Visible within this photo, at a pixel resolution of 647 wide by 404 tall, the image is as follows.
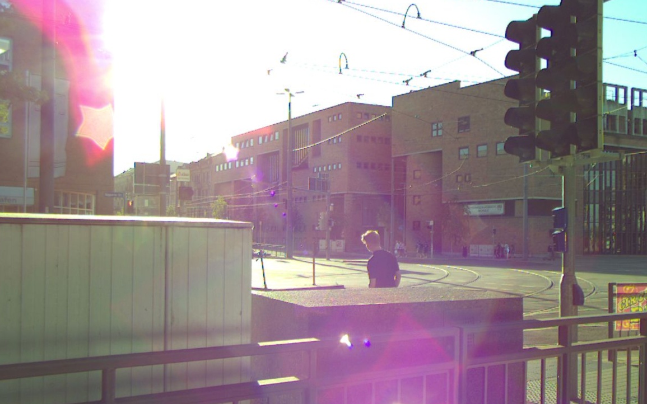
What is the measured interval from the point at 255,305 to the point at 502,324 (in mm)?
5390

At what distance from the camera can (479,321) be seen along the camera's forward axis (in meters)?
10.5

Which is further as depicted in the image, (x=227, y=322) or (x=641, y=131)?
(x=641, y=131)

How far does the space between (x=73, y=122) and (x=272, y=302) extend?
727 inches

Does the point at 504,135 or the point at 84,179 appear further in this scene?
the point at 84,179

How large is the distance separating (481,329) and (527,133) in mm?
5135

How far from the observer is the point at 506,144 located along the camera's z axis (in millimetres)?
5598

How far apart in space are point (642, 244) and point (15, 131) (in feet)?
220

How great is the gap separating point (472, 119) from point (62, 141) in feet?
183

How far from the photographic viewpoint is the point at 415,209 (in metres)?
74.8

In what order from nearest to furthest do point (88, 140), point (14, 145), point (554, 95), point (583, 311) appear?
point (554, 95) → point (583, 311) → point (14, 145) → point (88, 140)

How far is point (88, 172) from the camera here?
87.5 feet

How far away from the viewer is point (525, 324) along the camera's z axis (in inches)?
399

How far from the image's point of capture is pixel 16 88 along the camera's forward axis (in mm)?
12623

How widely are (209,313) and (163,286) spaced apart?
7082 millimetres

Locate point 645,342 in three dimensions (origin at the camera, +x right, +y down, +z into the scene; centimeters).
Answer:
(426, 180, 746)

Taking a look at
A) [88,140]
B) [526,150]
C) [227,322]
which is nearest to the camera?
[526,150]

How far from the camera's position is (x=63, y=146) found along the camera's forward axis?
71.4 ft

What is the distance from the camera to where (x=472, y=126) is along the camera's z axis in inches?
2706

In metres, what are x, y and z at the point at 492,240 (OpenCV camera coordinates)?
(18.69, 4.21, 62.32)

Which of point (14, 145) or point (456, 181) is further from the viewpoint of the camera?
point (456, 181)

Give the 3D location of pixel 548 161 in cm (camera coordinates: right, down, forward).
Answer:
(212, -36, 535)

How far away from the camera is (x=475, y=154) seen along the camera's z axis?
68.4 metres
